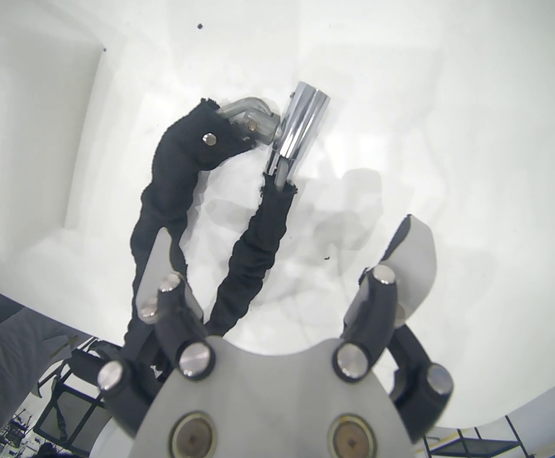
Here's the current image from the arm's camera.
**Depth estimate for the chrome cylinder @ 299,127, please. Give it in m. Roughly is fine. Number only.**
0.10

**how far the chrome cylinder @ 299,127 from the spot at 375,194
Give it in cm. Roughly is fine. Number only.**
6

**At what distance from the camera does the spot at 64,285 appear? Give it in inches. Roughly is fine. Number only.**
8

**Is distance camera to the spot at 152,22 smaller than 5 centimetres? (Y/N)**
N

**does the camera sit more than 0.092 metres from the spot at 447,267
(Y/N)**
Y

